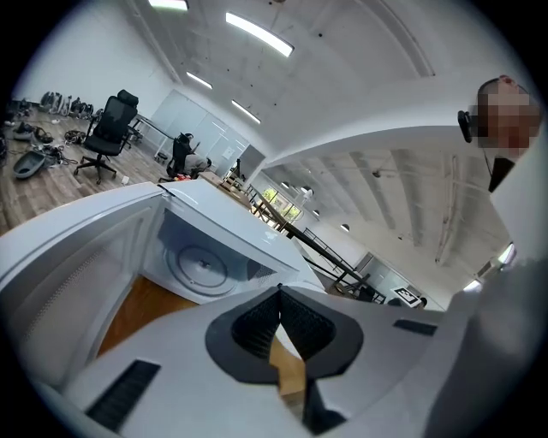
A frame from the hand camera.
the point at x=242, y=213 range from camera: 40.5 centimetres
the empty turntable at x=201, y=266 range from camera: 37.2 centimetres
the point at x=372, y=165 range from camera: 303.2 centimetres
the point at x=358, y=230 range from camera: 571.7 centimetres
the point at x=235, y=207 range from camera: 40.0 centimetres
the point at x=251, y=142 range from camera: 466.4 centimetres
